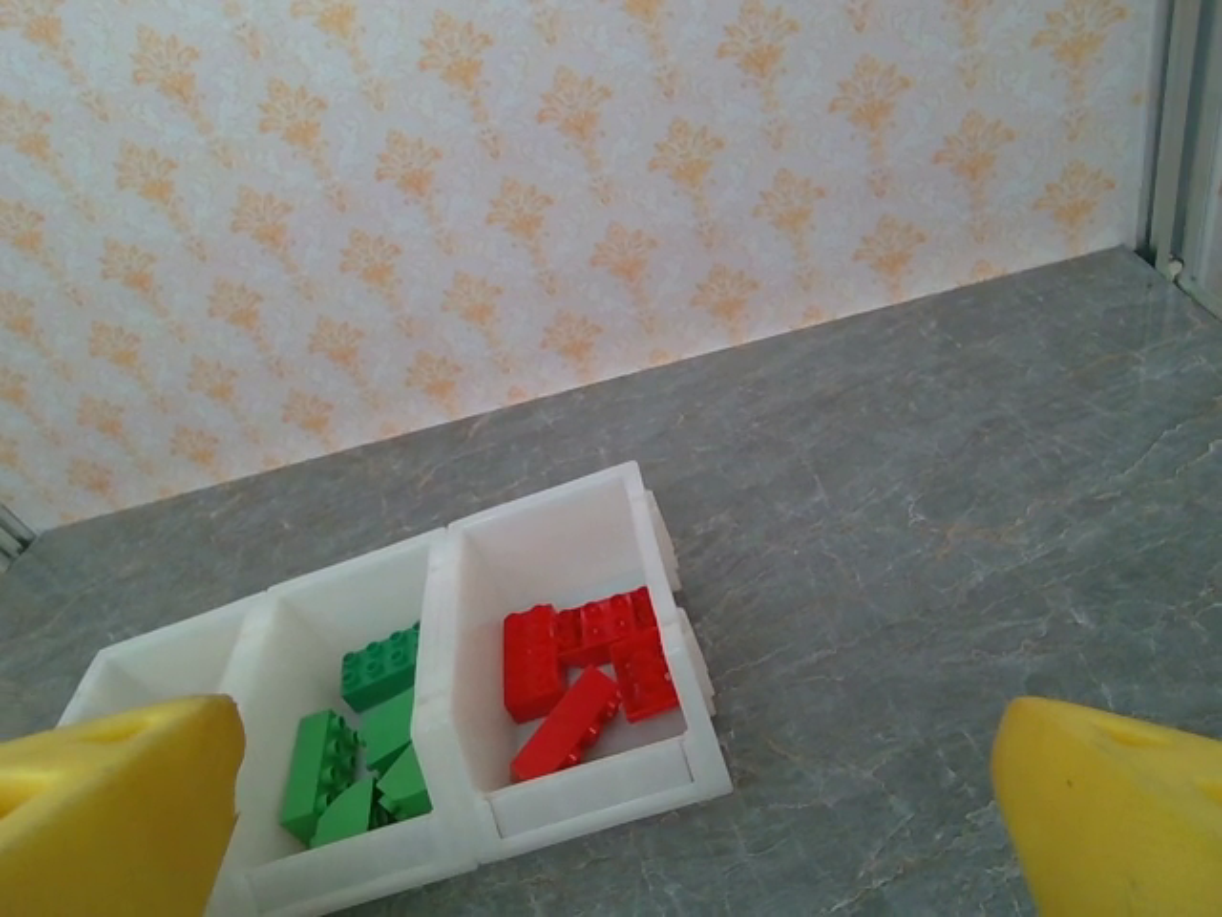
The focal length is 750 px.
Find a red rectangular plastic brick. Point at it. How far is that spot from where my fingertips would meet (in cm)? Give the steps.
Where the fingertips would meet: pixel (621, 733), depth ≈ 9.3 cm
Red rectangular plastic brick: pixel (583, 711), depth ≈ 37.0 cm
Ahead = object depth − fingertip depth = 37.0 − 9.3 = 27.7 cm
Right of the fingertips ≈ -1.8 cm
Down from the fingertips ≈ 9.3 cm
Distance = √(ahead² + right² + down²) = √(27.7² + (-1.8)² + 9.3²) = 29.3 cm
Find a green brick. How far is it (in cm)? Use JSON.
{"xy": [325, 749], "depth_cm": 40.4}
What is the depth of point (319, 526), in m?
0.65
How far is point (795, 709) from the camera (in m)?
0.37
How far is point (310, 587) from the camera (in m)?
0.45
